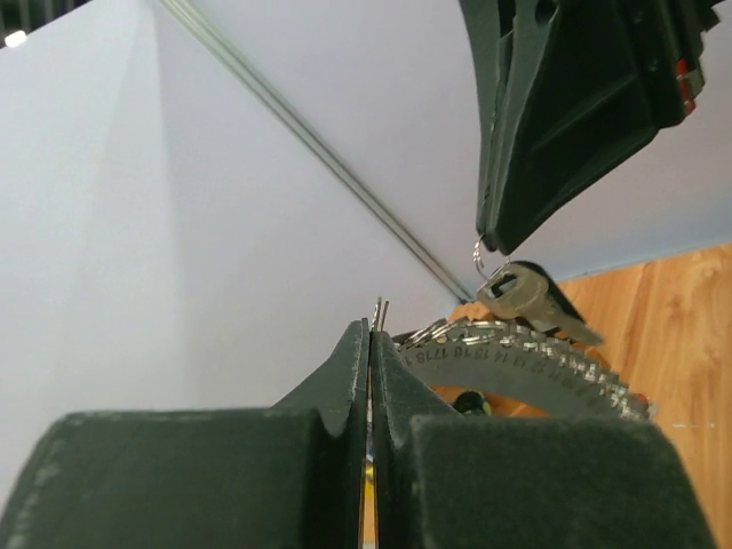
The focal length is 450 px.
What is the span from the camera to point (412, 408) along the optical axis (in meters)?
0.079

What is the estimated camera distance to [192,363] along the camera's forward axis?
0.739 meters

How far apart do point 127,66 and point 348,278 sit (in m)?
0.556

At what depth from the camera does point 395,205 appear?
99.3 centimetres

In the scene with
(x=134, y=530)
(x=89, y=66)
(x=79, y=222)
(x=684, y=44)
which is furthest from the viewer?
(x=89, y=66)

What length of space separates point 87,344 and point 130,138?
0.350 m

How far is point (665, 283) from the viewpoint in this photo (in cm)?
65.7

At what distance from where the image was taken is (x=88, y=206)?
69.9cm

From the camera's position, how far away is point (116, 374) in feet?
2.210

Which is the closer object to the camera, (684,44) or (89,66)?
(684,44)

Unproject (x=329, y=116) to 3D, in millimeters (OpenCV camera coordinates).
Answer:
(-87, -326, 895)

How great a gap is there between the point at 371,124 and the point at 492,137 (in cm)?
74.2

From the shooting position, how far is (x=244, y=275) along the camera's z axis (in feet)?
2.691

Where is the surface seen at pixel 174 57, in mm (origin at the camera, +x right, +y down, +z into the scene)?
(-370, -411, 824)

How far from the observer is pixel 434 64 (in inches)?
27.97

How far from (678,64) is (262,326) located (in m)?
0.749

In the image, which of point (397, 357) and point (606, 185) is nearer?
point (397, 357)

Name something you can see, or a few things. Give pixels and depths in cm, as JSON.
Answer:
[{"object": "silver key", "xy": [526, 295], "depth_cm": 15.6}]
